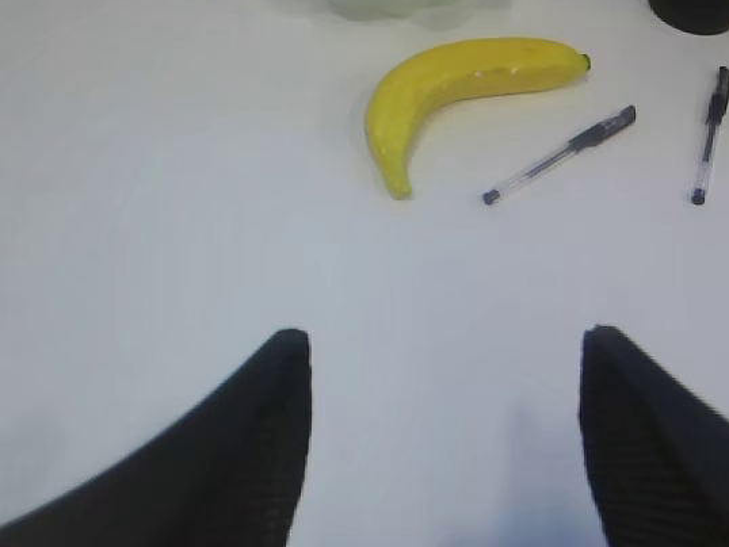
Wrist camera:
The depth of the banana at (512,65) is 48.0 centimetres.
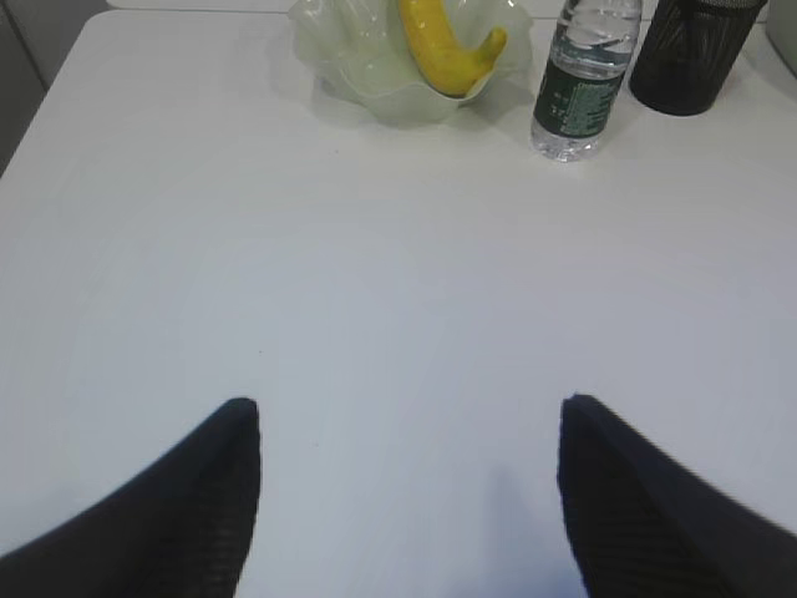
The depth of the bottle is 43.6 centimetres.
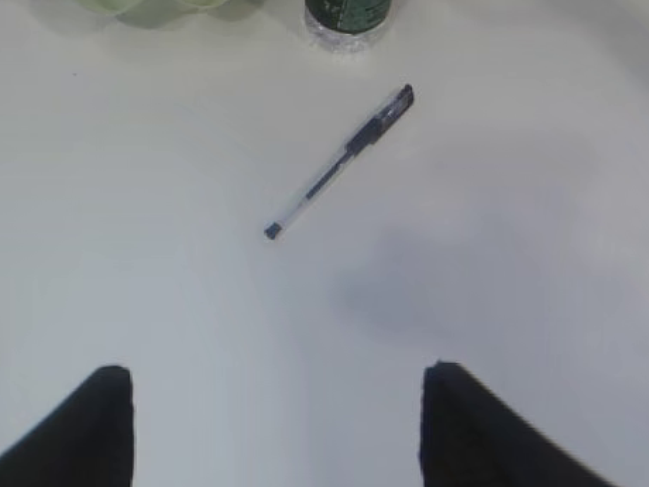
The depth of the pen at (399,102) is 48.1 centimetres.
